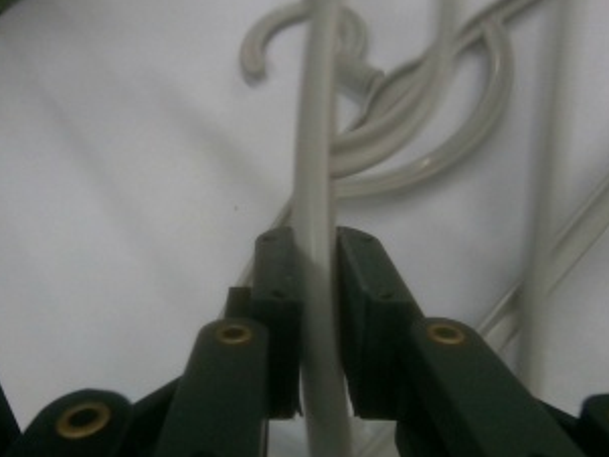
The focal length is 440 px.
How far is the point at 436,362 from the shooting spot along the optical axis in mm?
65

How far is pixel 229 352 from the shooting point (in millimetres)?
65

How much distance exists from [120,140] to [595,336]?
22.4 cm

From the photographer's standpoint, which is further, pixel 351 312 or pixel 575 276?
pixel 575 276

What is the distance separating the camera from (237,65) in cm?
23.3

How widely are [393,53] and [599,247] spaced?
12.4 centimetres

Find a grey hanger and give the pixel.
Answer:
[316, 193]

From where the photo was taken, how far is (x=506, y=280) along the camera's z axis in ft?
0.553

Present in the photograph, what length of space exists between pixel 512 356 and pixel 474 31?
14.7 centimetres

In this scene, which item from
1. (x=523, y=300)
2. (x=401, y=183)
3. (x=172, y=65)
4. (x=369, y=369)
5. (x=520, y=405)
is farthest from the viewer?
(x=172, y=65)

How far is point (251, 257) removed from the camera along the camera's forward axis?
189 mm

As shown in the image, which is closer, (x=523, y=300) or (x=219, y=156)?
(x=523, y=300)

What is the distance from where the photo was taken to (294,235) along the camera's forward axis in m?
0.106

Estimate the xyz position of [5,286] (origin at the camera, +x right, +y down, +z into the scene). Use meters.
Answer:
(-0.144, 0.028, 0.201)

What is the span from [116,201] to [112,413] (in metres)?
0.173

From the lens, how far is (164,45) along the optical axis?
24.8 cm

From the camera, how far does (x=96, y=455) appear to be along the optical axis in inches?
1.93

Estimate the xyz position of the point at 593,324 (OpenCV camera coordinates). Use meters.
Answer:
(0.099, 0.033, 0.158)
